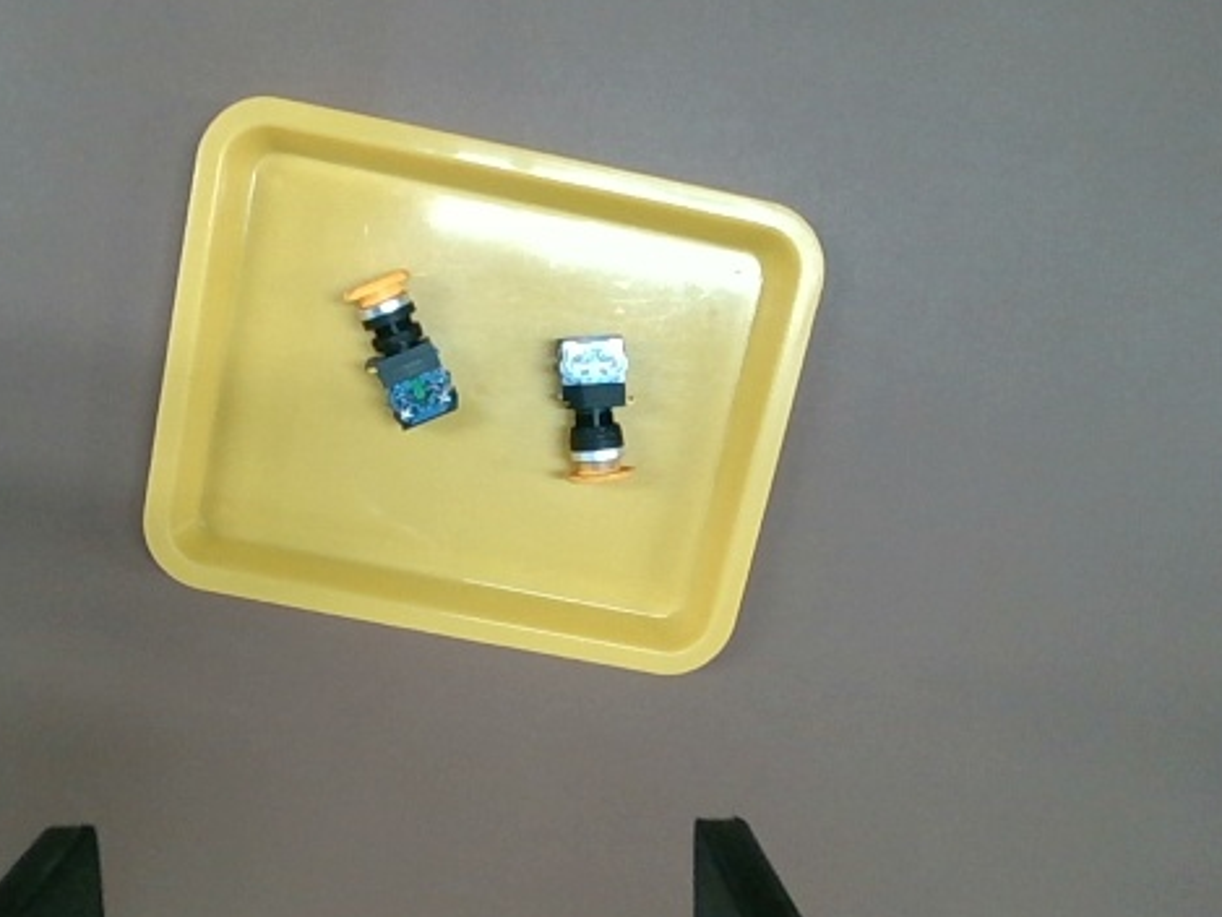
**The yellow tray — how wide is it in reality?**
13.0 inches.

